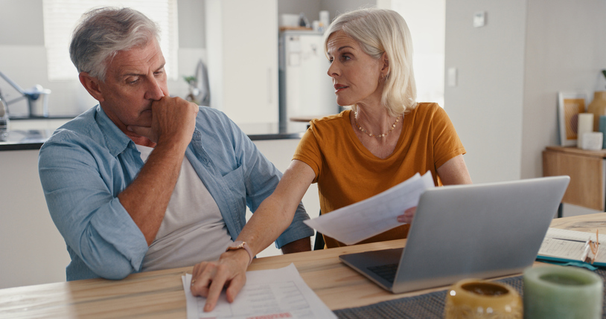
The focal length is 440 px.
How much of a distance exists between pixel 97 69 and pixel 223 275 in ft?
2.27

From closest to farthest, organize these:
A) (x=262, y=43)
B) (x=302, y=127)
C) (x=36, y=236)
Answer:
(x=36, y=236) < (x=302, y=127) < (x=262, y=43)

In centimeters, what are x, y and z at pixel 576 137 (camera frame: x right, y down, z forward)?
(179, -14, 289)

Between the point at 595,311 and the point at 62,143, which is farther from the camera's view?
the point at 62,143

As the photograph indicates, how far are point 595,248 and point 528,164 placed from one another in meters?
2.18

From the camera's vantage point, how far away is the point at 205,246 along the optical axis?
118 centimetres

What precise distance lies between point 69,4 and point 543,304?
537cm

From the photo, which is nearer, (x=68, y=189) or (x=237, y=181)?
(x=68, y=189)

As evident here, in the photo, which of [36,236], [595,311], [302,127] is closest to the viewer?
[595,311]

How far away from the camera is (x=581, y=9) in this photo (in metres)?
2.86

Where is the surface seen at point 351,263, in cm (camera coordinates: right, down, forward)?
(9, 20, 86)

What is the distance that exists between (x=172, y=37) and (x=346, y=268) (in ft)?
16.2

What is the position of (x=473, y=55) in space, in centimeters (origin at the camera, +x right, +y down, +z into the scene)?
(121, -74, 315)

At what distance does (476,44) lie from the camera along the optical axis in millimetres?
3113

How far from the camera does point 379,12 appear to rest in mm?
1314

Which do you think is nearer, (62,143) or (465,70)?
(62,143)

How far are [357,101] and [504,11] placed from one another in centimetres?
209

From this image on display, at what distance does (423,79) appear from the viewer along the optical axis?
260 inches

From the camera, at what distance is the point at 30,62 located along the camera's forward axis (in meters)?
4.64

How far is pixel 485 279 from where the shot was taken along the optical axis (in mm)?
796

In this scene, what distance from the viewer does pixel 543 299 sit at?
1.63ft

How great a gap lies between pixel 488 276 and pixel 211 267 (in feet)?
1.62

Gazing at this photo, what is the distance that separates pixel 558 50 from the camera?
285 cm
